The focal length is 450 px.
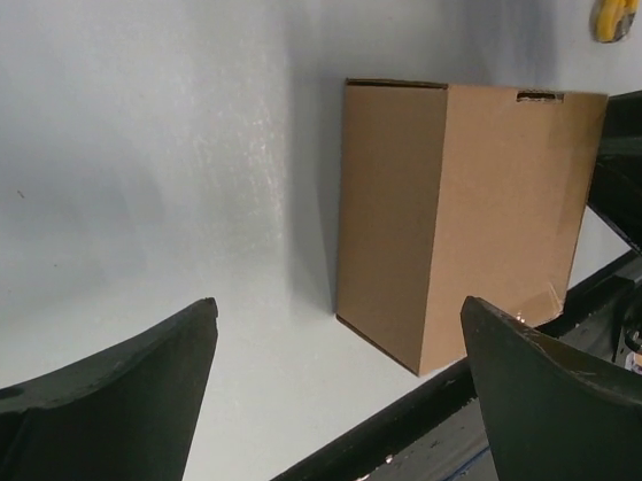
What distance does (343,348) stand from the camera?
23.8 cm

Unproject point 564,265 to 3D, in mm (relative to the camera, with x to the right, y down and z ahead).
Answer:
(119, 12, 212)

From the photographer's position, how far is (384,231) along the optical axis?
182 millimetres

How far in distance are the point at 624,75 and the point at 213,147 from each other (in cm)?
30.1

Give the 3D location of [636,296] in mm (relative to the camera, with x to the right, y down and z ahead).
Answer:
(308, 55, 419)

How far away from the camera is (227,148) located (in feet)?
0.568

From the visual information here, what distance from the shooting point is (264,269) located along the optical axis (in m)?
0.197

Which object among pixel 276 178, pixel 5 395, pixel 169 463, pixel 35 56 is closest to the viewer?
pixel 5 395

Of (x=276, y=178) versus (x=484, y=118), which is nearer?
(x=484, y=118)

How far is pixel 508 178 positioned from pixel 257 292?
114mm

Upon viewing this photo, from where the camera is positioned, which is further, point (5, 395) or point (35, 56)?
point (35, 56)

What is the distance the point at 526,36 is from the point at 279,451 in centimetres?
26.2

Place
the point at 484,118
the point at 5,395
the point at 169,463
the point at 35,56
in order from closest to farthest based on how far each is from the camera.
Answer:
the point at 5,395 → the point at 169,463 → the point at 35,56 → the point at 484,118

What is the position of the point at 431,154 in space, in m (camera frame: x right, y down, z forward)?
(0.038, -0.030, 0.154)

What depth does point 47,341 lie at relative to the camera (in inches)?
6.26

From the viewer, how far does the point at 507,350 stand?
0.350 ft

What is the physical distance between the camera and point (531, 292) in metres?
0.204

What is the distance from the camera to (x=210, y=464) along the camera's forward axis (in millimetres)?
213

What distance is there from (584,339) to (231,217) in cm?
36.1

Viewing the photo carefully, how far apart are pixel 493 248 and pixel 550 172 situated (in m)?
0.042

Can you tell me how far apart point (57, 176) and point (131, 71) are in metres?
0.041

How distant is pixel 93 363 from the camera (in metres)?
0.093

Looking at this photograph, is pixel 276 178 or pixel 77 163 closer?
pixel 77 163
